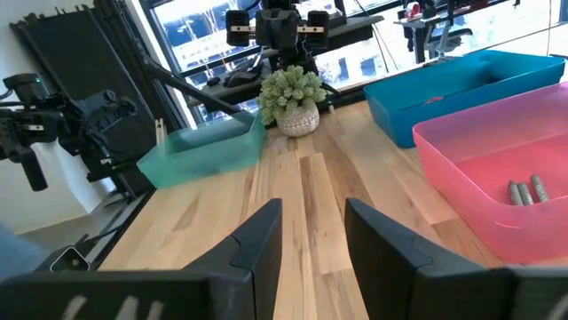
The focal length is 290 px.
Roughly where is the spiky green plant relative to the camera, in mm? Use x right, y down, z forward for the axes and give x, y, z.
(8, -136, 573)
